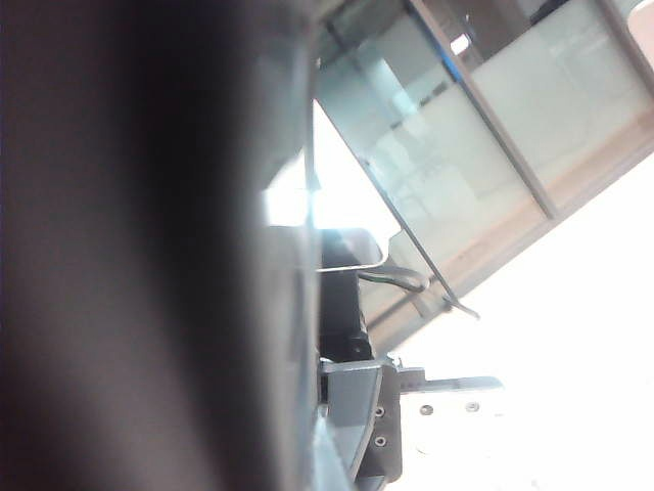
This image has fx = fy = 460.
Say the depth of point (x=452, y=69). Report lengths in metres. -> 2.62 meters
What's the range from the camera to point (x=420, y=150)? Report lengths in metres. -> 2.65 meters
What's the camera's distance to point (x=507, y=211)? Report lengths in metres. -> 2.75 meters
I want to know how far point (x=493, y=65) is from the camera. Report lengths in metres. -> 2.65 meters
Give the depth of point (x=577, y=108) relative to the camera. Report lengths in metres. -> 2.73 meters
Where along the depth axis is point (x=496, y=229), counting from the camera? Report lengths in metres. -> 2.75 meters
What's the camera's distance to point (x=405, y=309)? Report lengths in metres. -> 2.63 meters
